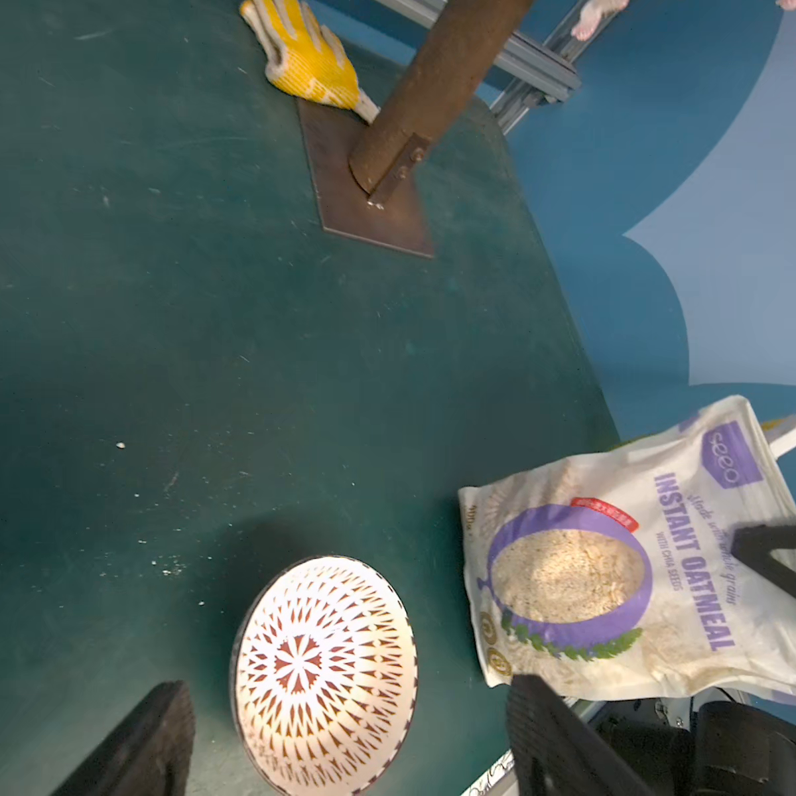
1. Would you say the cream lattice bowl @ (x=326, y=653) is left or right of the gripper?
Left.
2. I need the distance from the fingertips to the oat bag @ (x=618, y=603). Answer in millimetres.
242 mm.
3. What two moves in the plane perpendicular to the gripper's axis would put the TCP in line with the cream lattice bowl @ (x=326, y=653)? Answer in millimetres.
15 mm to the left and 157 mm down.
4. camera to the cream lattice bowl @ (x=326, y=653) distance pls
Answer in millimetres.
282 mm.
